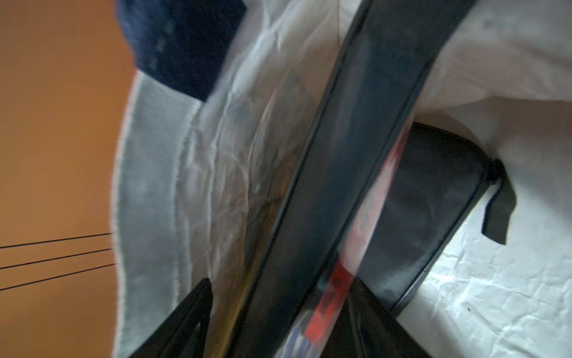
Between the spot at (72, 160) and the spot at (386, 282), the nearer to the camera turns out to be the spot at (386, 282).
Between the spot at (88, 287) and the spot at (61, 164), the nearer to the camera turns out to be the spot at (61, 164).
Between the spot at (72, 260) and the spot at (216, 318), the nearer to the camera turns out to be the spot at (216, 318).
The distance from the camera to the spot at (100, 19) is 36.1 cm.
From the spot at (72, 260) to the spot at (216, 318) it is 48.7 cm.
distance from the spot at (72, 160) to the spot at (61, 164) is roughly 1.6 cm
